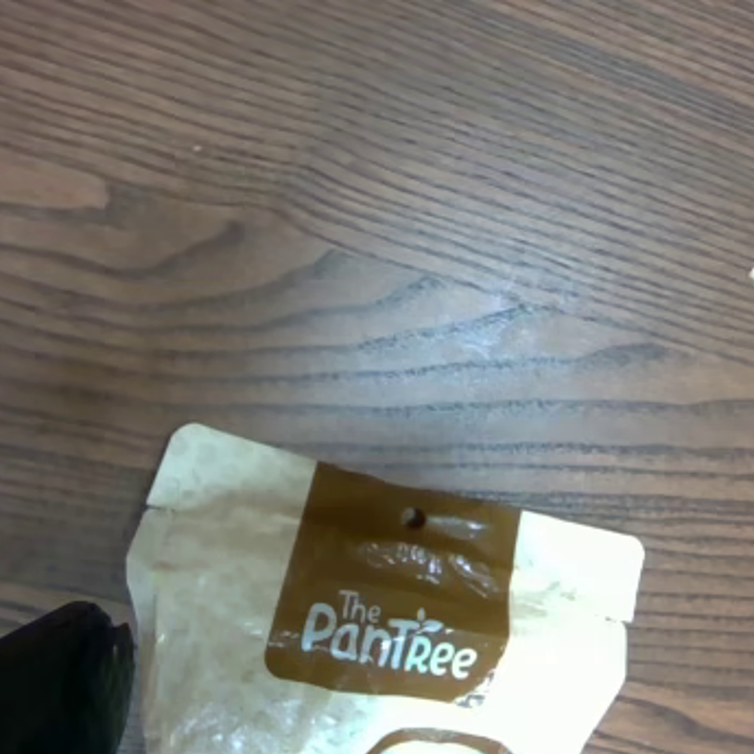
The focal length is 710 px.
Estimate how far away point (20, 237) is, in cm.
20.6
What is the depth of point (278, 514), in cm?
21.2
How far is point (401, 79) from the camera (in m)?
0.227
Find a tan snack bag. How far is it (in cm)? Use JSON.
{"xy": [383, 621], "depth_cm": 20.6}
